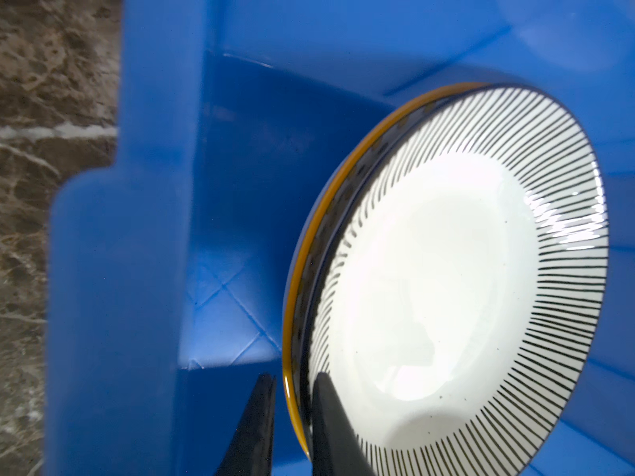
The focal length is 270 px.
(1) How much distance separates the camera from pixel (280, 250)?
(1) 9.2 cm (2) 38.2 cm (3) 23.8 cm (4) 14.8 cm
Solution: 4
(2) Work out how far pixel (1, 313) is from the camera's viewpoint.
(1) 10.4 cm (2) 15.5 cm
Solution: 1
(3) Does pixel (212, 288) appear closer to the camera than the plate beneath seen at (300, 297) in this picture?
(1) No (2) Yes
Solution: 1
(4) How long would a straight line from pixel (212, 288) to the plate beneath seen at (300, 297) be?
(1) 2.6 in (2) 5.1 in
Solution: 1
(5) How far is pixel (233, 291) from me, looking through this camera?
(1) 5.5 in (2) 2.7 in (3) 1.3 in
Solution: 1
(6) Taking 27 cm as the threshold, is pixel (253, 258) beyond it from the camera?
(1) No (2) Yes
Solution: 1
